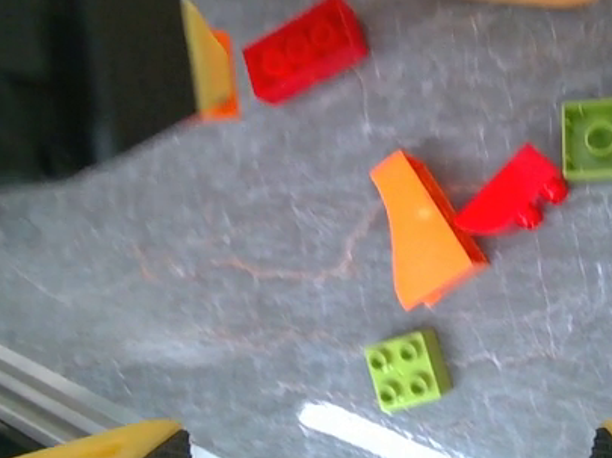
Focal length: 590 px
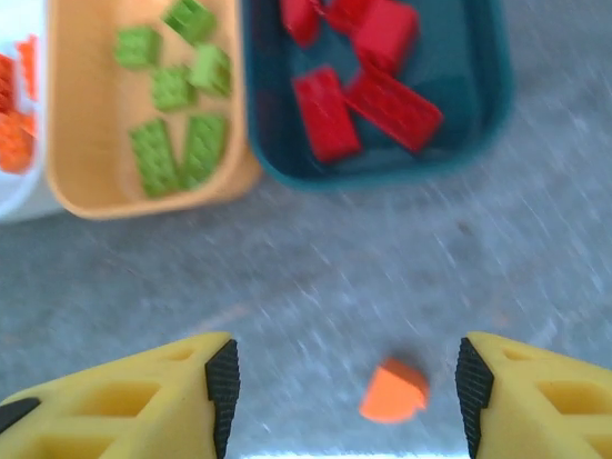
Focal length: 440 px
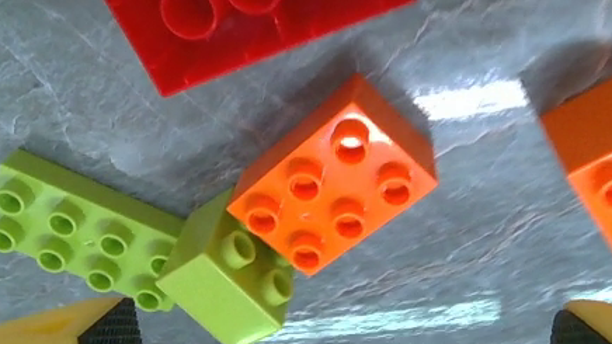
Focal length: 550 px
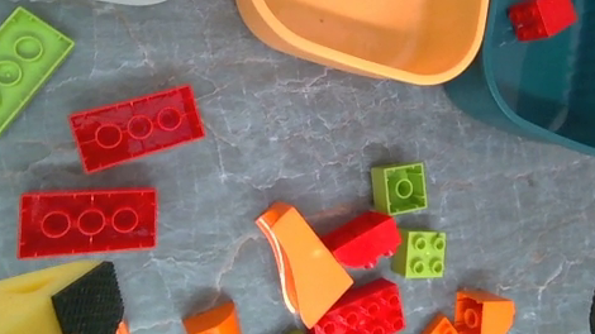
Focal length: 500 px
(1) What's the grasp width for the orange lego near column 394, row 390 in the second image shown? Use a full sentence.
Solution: The orange lego near column 394, row 390 in the second image shown measures 36 millimeters across.
